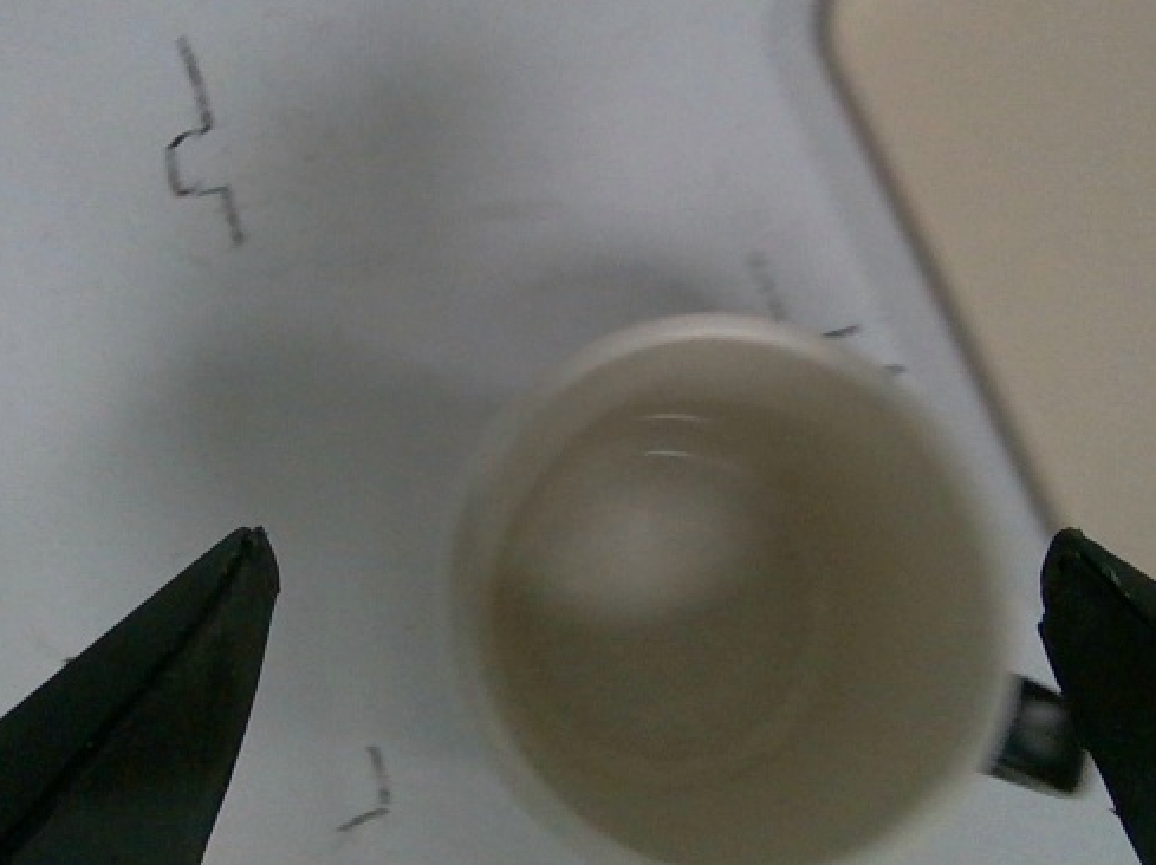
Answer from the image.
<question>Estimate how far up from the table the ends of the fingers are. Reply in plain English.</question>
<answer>I'd estimate 13.8 cm.</answer>
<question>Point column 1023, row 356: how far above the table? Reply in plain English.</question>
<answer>It's 0.0 cm up.</answer>
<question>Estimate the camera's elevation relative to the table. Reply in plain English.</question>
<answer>The camera is at 24.1 cm.</answer>
